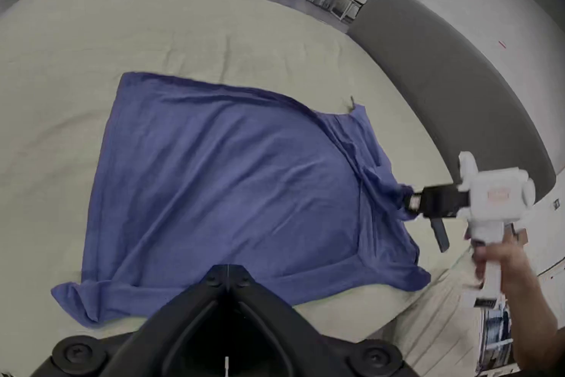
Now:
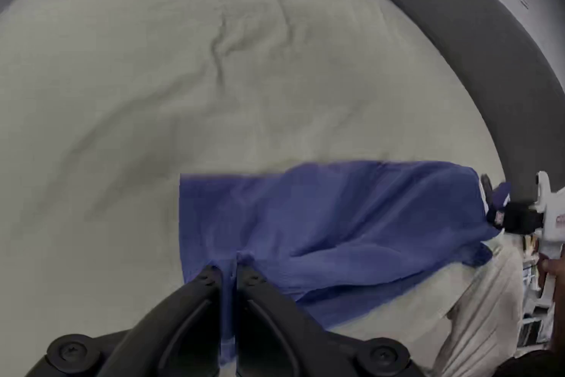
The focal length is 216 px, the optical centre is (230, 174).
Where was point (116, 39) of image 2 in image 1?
[79, 62]
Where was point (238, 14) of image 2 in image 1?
[183, 48]
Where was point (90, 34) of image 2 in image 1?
[61, 55]
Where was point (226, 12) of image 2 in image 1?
[173, 47]
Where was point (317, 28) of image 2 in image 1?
[254, 62]
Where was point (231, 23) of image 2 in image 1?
[173, 56]
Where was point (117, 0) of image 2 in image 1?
[91, 27]
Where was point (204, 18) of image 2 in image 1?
[152, 50]
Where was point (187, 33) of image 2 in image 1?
[134, 62]
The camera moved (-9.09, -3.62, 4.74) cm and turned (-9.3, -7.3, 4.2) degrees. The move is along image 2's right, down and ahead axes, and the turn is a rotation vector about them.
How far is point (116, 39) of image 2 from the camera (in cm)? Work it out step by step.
Match in image 1: (79, 62)
Lens distortion: too large to triangulate
Depth ≈ 27.4 cm
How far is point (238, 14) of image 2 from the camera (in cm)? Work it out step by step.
Match in image 1: (183, 48)
Lens distortion: too large to triangulate
Depth ≈ 33.7 cm
